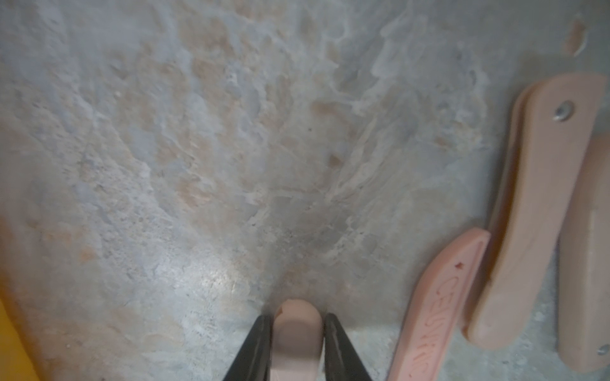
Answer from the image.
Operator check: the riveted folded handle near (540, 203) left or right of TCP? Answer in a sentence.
I'm going with right.
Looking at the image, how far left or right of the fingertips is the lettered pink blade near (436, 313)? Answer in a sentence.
It comes to 2.4 inches right.
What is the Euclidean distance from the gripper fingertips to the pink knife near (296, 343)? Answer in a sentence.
I estimate 0.4 inches.
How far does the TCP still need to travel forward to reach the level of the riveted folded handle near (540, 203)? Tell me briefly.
0.2 inches in the pointing direction.
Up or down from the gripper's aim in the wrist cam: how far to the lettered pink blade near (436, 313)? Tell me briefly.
Roughly 0.2 inches up.
